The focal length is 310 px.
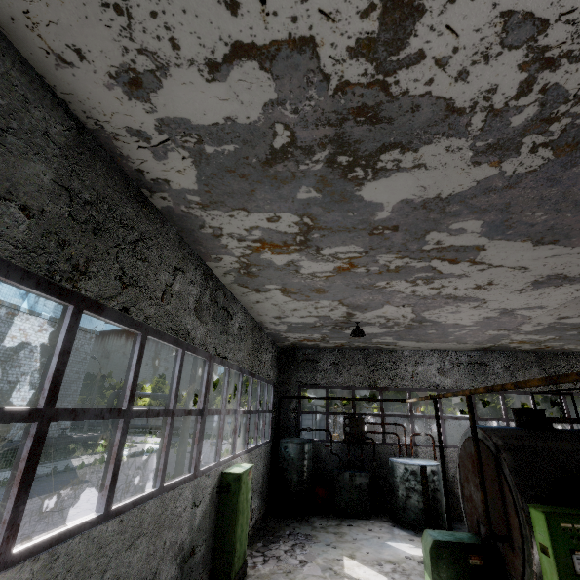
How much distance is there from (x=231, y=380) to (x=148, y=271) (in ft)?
153

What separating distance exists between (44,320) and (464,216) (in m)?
35.3

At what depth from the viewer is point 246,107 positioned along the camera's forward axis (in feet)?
10.7

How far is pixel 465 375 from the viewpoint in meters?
14.6

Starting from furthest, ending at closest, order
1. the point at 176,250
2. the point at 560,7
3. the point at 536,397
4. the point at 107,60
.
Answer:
the point at 536,397 > the point at 176,250 > the point at 107,60 > the point at 560,7

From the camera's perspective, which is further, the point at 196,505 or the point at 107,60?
the point at 196,505

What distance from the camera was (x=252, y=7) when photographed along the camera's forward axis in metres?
2.44

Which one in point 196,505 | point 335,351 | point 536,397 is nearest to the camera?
point 196,505

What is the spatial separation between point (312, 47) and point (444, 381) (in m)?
15.3

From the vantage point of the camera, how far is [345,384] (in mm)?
15193

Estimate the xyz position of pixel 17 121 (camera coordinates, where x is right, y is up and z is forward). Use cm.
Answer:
(-244, 151, 283)

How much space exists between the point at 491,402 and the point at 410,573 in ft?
123

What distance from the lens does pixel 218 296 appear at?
25.2 feet

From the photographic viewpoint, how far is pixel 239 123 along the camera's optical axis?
346cm

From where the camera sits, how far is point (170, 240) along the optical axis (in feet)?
17.8

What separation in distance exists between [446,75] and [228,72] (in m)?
2.04

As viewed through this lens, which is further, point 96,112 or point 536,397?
point 536,397

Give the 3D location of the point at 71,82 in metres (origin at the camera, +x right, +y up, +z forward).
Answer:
(-2.15, 2.05, 3.11)

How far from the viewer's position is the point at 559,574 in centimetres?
508

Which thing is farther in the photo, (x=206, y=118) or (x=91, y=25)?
(x=206, y=118)

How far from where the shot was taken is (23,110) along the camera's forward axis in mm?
2898

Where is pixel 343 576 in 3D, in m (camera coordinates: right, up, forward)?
(1.40, -7.39, 8.08)

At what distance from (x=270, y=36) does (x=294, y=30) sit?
212mm
